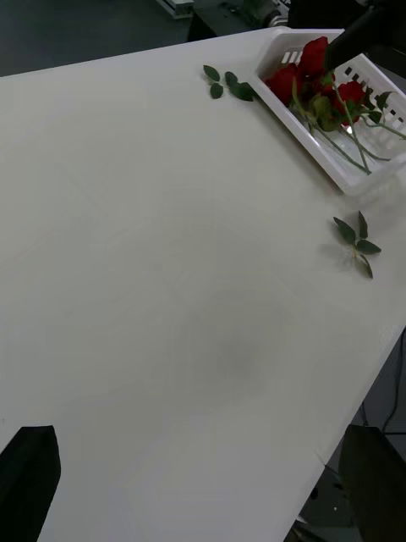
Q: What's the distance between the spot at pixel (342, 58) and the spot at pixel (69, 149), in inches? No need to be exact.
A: 15 in
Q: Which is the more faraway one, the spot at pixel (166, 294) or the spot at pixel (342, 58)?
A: the spot at pixel (166, 294)
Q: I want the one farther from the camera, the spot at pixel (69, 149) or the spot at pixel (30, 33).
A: the spot at pixel (30, 33)
